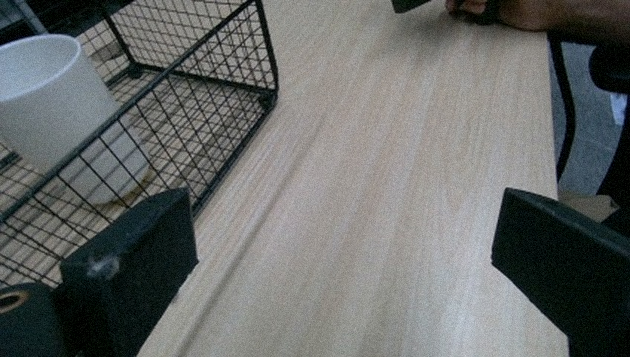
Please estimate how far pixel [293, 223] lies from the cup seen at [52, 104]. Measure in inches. 6.4
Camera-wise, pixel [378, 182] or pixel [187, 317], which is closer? pixel [187, 317]
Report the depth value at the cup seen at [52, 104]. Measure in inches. 7.1
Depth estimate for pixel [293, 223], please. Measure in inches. 9.3
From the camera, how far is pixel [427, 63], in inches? 13.8
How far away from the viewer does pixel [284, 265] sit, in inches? 8.5
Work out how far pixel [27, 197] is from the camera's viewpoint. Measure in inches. 5.4
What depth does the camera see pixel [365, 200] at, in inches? 9.7
